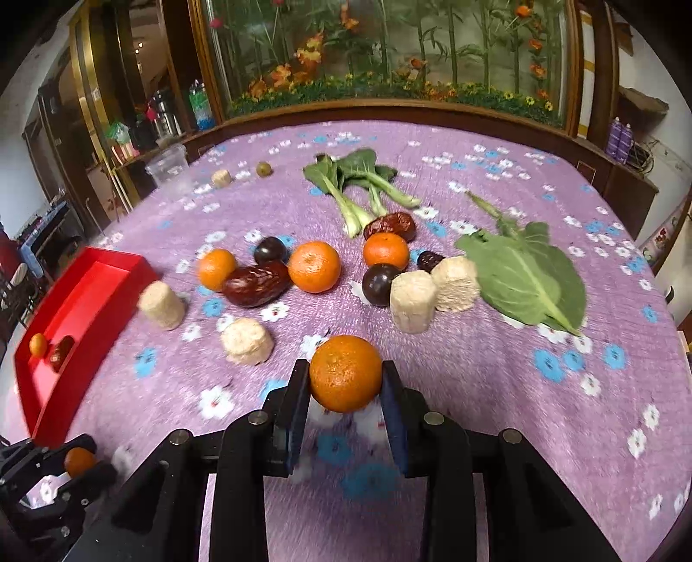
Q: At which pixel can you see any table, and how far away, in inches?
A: <519, 411>, 4.7 inches
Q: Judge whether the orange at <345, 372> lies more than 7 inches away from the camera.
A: No.
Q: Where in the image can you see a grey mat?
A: I can't find the grey mat in this picture.
